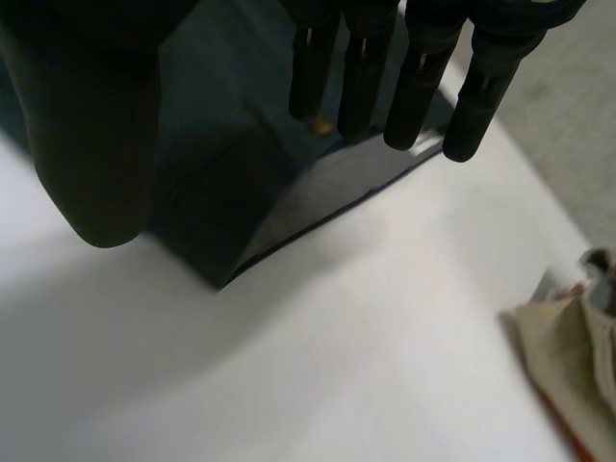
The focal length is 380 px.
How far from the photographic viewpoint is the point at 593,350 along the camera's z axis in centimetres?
25.7

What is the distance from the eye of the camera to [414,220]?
314 mm

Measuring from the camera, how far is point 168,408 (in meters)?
0.147

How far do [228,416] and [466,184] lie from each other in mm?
351

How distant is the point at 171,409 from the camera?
0.484ft

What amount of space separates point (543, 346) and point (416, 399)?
0.134m

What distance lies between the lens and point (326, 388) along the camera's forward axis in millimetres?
189

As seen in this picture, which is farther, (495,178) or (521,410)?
(495,178)

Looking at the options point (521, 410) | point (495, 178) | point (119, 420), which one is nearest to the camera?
point (119, 420)

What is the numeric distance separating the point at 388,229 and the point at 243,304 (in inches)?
5.61

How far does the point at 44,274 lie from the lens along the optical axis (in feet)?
0.479

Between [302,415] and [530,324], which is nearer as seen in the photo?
[302,415]

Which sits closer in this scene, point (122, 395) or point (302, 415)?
point (122, 395)

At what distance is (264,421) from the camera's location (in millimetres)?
164

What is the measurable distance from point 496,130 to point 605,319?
1.445 feet

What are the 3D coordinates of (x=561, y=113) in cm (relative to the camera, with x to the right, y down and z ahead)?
(40.0, -17.9, 58.4)

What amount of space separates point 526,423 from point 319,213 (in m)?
0.213

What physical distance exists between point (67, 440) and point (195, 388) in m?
0.046

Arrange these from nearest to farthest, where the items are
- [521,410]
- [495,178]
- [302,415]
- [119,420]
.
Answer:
[119,420], [302,415], [521,410], [495,178]

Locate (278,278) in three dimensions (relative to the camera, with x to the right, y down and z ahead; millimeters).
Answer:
(-14, 28, 206)

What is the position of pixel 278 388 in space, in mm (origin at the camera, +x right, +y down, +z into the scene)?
(-12, 74, 175)

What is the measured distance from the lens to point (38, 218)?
0.155 m

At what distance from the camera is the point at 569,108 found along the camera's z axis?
577mm
